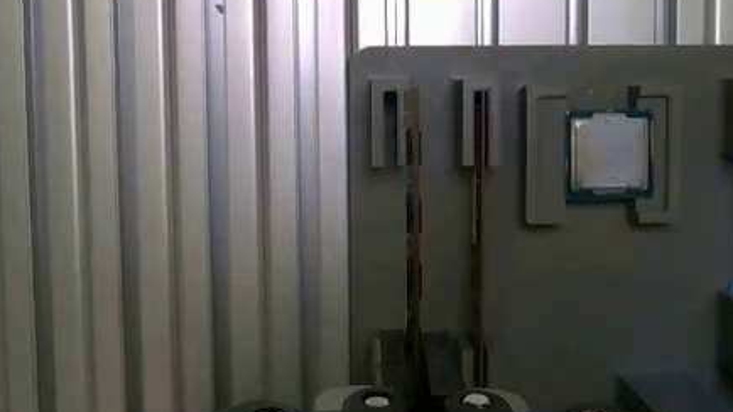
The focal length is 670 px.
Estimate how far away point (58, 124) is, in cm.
29.1
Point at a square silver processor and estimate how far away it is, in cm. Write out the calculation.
Location: (608, 142)
Endpoints: (610, 112), (610, 196)
Span in the image = 196 − 112 = 84 px
True span ≈ 3.5 cm
Distance from the camera = focal length × true span ÷ span in the image = 670 × 3.5 ÷ 84 = 27.9 cm
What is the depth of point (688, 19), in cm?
28.9
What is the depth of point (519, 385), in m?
0.29
